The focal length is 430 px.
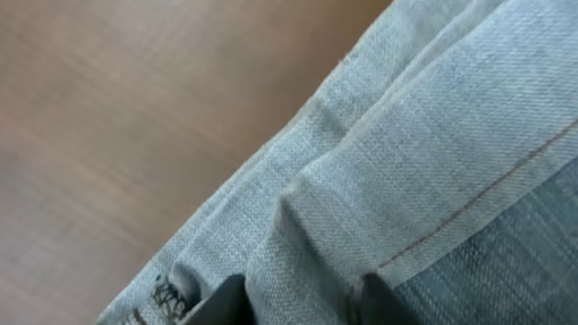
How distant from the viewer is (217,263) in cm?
10.9

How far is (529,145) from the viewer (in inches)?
3.90

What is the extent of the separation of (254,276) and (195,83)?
4.9cm

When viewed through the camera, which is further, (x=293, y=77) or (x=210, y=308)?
(x=293, y=77)

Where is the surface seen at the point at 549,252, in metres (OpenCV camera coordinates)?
(0.063, 0.022, 0.102)

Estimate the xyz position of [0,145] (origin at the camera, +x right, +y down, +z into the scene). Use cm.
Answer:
(-7.4, -0.4, 11.2)

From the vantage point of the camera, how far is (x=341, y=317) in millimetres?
107

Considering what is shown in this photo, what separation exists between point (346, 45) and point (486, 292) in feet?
0.227

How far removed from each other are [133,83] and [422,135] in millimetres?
72

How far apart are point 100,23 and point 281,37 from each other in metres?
0.045

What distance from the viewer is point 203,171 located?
0.107 metres

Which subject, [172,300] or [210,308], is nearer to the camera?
[210,308]

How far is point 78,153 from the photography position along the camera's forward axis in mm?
110

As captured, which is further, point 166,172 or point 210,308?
point 166,172

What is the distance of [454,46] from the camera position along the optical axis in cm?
9.8

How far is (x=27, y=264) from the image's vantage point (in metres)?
0.114

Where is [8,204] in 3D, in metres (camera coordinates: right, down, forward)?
(-0.072, 0.011, 0.113)

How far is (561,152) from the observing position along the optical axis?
99 millimetres

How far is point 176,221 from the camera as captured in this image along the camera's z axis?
0.109 metres

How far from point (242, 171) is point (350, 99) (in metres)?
0.032

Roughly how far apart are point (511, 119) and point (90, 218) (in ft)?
0.350
